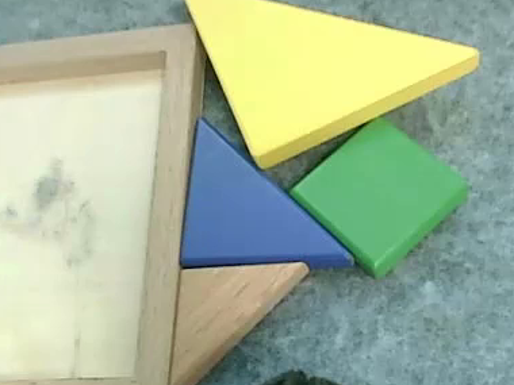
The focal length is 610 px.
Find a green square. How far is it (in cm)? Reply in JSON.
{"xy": [382, 193], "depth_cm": 16.3}
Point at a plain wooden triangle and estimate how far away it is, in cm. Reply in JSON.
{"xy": [221, 312], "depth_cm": 15.8}
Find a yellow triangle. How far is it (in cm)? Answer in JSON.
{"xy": [319, 70], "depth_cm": 17.1}
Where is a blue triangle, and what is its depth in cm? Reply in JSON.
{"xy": [238, 214], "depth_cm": 16.7}
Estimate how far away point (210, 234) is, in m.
0.166
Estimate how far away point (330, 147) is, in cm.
18.1
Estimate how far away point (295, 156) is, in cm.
18.1
